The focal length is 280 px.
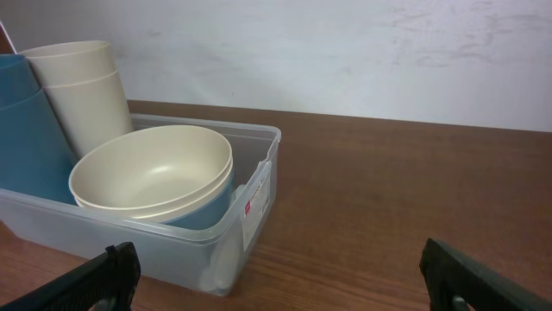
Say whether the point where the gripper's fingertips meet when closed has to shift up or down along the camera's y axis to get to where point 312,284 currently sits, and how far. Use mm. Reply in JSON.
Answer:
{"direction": "down", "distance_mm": 92}

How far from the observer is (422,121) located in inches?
22.46

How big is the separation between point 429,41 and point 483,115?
17.8 cm

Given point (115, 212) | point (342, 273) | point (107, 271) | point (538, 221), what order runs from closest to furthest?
point (107, 271), point (115, 212), point (342, 273), point (538, 221)

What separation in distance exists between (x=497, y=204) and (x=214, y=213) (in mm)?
353

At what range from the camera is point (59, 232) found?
285 mm

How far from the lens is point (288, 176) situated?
432 millimetres

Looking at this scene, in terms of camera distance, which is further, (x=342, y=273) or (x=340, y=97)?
(x=340, y=97)

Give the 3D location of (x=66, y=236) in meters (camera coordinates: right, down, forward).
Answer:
(-0.213, 0.084, 0.285)

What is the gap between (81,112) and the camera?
32.0 centimetres

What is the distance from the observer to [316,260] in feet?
0.974

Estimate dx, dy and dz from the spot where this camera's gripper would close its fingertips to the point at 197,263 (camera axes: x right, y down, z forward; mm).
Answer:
(-62, 55, 135)

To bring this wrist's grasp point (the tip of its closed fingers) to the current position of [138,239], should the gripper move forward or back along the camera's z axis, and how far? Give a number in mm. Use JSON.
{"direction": "forward", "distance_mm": 139}

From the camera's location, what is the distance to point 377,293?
261 millimetres

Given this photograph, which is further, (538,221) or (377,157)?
(377,157)

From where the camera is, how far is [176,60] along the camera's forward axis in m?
0.682

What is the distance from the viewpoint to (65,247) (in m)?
0.310

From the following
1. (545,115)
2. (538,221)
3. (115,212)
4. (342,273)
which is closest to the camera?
(115,212)

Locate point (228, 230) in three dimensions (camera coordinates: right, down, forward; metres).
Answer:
(-0.035, 0.060, 0.221)

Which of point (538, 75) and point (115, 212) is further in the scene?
point (538, 75)

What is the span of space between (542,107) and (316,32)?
1.406 feet

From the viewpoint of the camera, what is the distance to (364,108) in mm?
596

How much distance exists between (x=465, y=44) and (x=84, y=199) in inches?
24.02

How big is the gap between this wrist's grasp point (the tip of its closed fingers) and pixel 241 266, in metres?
0.211

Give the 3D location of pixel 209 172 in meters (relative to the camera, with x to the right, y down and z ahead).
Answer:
(-0.086, 0.024, 0.376)

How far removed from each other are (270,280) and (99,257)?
227mm

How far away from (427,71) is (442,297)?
21.17 inches
